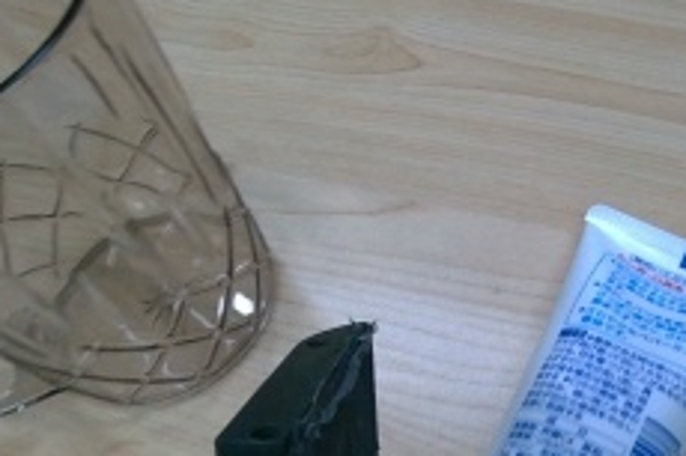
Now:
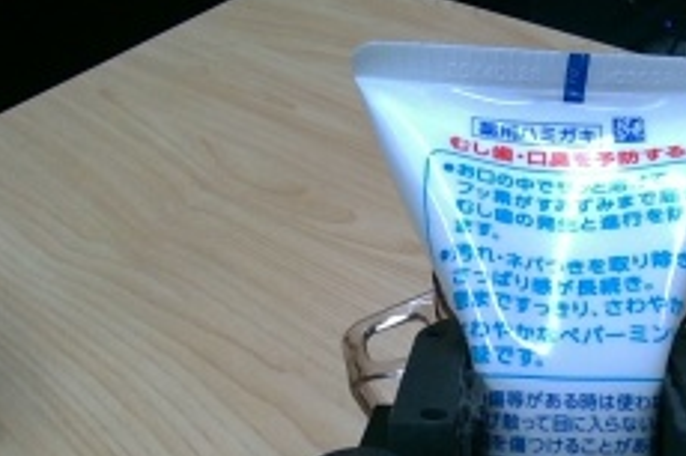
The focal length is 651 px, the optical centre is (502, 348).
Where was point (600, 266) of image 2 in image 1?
moved
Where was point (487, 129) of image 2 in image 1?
moved
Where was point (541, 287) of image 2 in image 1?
moved
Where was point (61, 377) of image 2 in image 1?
out of view
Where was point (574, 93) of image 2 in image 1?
moved
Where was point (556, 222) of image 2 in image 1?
moved
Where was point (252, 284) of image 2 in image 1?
out of view
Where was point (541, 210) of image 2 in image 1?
moved
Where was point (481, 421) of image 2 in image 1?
on the gripper
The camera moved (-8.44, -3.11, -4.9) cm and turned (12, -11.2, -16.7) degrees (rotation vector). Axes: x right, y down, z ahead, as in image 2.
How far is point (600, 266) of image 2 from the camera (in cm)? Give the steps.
Same point in image 1: it moved, so can't triangulate
Depth by eye ≈ 8.5 cm
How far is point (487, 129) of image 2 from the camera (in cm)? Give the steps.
Same point in image 1: it moved, so can't triangulate
Depth by eye ≈ 8.7 cm
